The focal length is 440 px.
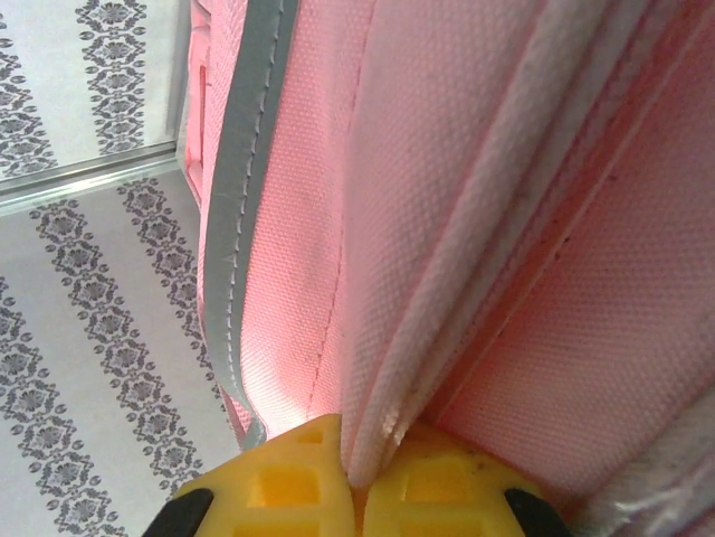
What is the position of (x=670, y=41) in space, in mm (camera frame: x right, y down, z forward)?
(37, -27, 51)

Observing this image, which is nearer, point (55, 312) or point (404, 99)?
point (404, 99)

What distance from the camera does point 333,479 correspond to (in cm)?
6.5

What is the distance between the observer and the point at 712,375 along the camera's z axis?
0.205 feet

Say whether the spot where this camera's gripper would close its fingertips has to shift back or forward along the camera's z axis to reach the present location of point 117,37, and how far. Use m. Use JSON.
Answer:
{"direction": "forward", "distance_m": 0.408}

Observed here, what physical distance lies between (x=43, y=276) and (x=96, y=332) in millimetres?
119

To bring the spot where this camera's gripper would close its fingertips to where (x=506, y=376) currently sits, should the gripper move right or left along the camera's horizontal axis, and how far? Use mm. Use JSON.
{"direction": "right", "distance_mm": 26}

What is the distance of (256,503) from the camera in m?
0.06

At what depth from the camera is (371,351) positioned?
7.4 centimetres

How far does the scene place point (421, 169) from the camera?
0.06 metres

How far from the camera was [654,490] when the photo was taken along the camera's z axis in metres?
0.07

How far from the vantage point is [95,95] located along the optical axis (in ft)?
1.90

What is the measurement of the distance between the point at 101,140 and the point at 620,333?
79.2cm

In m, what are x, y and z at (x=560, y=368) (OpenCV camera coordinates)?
(0.034, 0.016, 0.073)

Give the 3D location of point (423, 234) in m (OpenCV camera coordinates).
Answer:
(0.010, -0.006, 0.066)

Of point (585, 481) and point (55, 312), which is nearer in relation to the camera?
point (585, 481)

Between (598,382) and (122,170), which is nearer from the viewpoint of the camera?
(598,382)

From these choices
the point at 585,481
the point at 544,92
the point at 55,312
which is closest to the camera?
the point at 544,92

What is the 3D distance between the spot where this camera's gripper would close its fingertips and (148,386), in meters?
0.73

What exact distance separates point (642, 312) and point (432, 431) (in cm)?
3.9

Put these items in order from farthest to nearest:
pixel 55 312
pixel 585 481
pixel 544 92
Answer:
pixel 55 312, pixel 585 481, pixel 544 92

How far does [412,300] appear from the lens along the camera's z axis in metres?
0.07

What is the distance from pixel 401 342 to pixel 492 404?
24 mm

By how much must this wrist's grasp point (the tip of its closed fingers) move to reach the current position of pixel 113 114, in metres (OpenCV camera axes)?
(-0.356, -0.266, 0.540)

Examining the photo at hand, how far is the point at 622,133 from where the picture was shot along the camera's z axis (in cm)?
5.8

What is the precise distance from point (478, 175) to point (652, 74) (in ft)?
0.08

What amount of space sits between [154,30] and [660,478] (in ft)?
2.04
